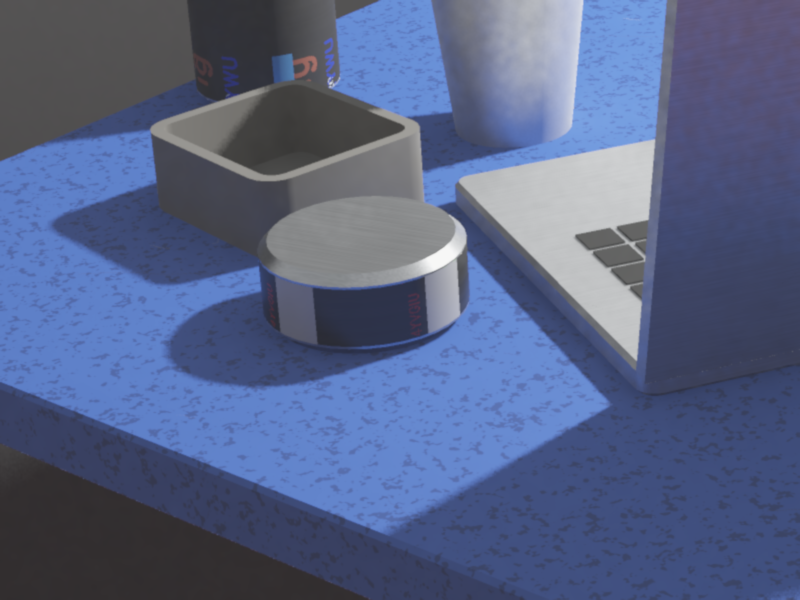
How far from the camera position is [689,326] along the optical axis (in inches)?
34.94

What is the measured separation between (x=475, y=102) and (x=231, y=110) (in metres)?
0.115

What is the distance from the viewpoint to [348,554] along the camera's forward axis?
33.14 inches

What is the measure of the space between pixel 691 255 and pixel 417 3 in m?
0.509

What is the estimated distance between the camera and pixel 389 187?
106.3 cm

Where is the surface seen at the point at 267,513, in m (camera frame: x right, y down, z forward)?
(-0.048, 0.077, 0.864)

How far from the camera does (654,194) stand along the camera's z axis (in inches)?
33.49

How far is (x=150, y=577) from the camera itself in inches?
68.86

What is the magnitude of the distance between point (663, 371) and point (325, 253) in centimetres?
14.9

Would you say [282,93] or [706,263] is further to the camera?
[282,93]

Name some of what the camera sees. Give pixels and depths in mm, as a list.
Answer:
- tray [279, 146]: 1139 mm

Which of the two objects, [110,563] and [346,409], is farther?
[110,563]

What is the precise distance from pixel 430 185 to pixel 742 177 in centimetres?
27.4

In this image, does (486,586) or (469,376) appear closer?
(486,586)

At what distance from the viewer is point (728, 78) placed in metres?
0.825

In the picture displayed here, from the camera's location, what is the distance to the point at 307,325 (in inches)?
37.44

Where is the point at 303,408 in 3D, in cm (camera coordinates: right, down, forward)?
(-3.7, 4.1, 91.5)

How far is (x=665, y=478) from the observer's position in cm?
84.9
